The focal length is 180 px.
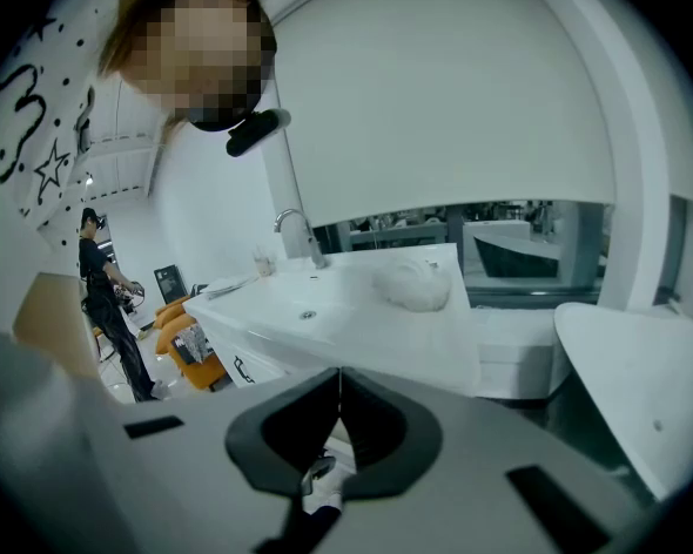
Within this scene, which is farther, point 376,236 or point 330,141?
point 376,236

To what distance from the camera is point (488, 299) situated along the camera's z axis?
84.1 centimetres

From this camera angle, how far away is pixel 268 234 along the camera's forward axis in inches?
34.97

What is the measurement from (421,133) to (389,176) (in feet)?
0.777

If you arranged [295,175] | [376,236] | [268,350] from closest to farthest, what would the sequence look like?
[268,350], [295,175], [376,236]

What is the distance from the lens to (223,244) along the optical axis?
109.4 centimetres

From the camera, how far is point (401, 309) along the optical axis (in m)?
0.333

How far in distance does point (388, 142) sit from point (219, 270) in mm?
1436

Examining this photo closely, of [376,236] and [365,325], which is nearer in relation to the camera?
[365,325]

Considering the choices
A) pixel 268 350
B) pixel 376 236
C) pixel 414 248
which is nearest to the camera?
pixel 268 350

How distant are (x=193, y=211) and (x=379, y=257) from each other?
157.9 centimetres

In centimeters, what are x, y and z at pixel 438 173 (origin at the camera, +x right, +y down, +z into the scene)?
(39.3, -44.1, 64.4)

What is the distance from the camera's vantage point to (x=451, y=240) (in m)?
0.715

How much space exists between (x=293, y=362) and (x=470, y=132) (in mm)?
970

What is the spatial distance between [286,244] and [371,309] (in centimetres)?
67.3

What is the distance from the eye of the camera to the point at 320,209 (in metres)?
0.910

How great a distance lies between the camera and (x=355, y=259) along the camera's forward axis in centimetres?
69.2

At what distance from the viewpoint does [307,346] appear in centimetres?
24.1

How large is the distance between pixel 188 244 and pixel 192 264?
0.694 ft

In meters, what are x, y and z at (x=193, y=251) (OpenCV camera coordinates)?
(-1.455, -0.243, 1.356)

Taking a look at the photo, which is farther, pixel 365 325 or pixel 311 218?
pixel 311 218

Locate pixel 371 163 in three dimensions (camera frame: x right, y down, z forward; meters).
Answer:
(0.118, -0.521, 0.730)

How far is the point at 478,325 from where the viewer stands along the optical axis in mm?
691
